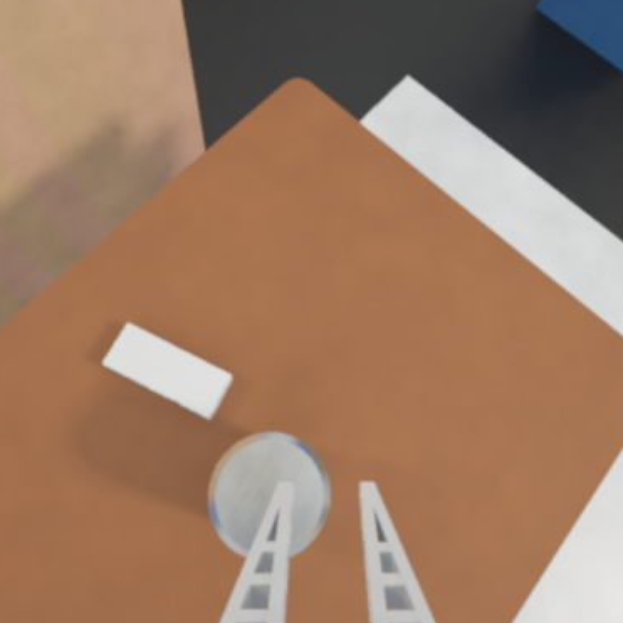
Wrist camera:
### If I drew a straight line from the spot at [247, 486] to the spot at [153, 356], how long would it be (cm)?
15.4

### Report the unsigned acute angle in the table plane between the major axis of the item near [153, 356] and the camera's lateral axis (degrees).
26

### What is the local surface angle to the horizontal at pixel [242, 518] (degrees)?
0

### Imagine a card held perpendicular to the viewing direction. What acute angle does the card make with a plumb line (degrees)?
73

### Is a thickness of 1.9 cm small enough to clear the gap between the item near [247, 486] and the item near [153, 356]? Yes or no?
Yes

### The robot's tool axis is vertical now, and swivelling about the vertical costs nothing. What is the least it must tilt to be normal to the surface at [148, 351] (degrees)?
0

